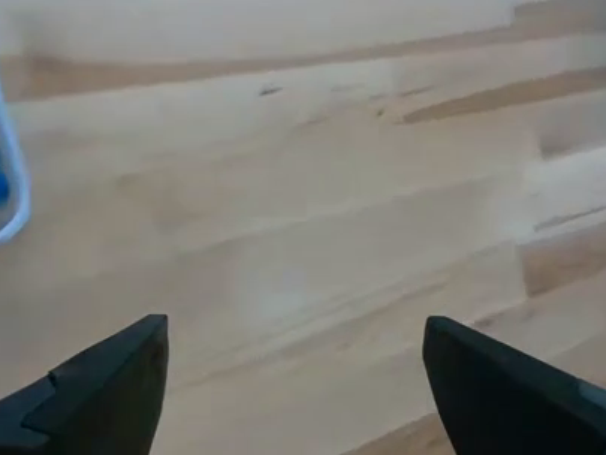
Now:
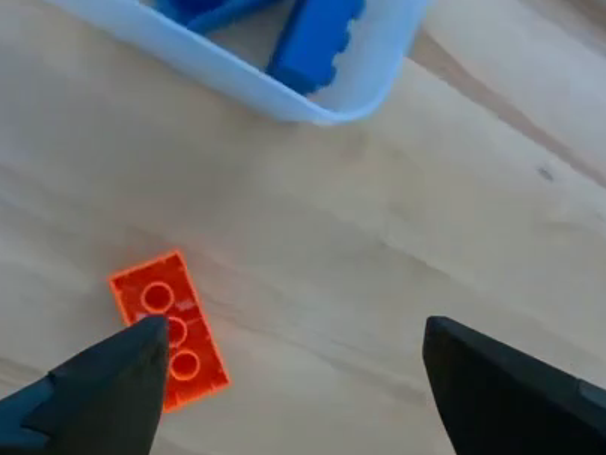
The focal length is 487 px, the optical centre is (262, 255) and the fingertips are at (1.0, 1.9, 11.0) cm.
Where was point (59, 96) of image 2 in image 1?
out of view
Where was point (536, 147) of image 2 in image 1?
[244, 77]
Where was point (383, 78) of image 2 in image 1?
[14, 155]
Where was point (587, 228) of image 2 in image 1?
[336, 106]
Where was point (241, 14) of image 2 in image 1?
out of view
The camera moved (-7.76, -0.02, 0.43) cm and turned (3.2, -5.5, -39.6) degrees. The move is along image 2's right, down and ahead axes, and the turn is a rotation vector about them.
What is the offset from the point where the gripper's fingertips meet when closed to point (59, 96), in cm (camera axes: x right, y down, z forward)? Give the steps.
Match in image 1: out of view, so can't triangulate
Depth ≈ 20.2 cm
Right of the camera = (x - centre x) * depth / focal length = (59 - 262) * 20.2 / 487 = -8.4 cm
Down from the camera = (y - centre y) * depth / focal length = (96 - 255) * 20.2 / 487 = -6.6 cm
Offset = (right, down, depth) - fingertips = (-8.4, -6.6, 20.2) - (1.0, 1.9, 11.0) = (-9.4, -8.5, 9.2) cm
Between the fingers? no
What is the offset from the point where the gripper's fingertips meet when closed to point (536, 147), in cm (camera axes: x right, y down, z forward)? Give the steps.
Match in image 1: (244, 77)
Lens distortion: small
Corrected for the turn = (244, 77) rotated by (-3.2, 5.5, 39.6) degrees = (395, 148)
Parallax in x = 395 - 536 = -141 px
Pixels from centre = 395 - 262 = 133 px
Depth = (focal length * move right - pixels from centre * move ahead) / parallax = (487 * (-7.76) - 133 * 0.43) / (-141) = (-3779.12 - 57.19) / (-141) = -3836.31 / (-141) = 27.2 cm
Right of the camera ≈ 15.5 cm
Down from the camera ≈ -6.1 cm
Offset = (right, down, depth) - fingertips = (15.5, -6.1, 27.2) - (1.0, 1.9, 11.0) = (14.5, -8.0, 16.2) cm
Between the fingers? no
